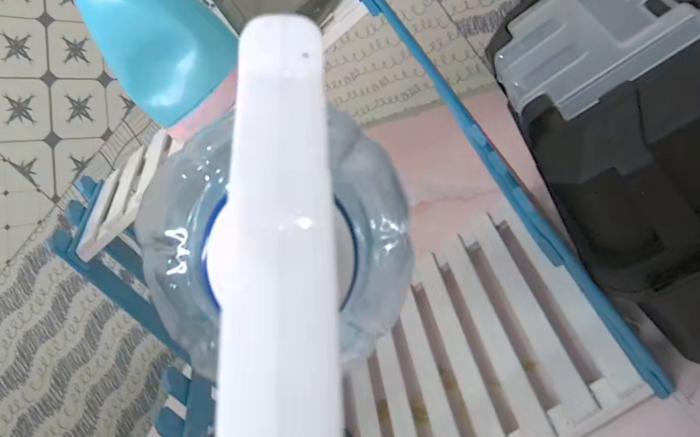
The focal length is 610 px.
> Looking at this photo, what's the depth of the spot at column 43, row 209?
About 29.7 inches.
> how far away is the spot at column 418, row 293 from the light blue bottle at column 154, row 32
About 13.4 inches.
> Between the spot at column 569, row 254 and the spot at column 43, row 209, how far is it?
About 25.8 inches.
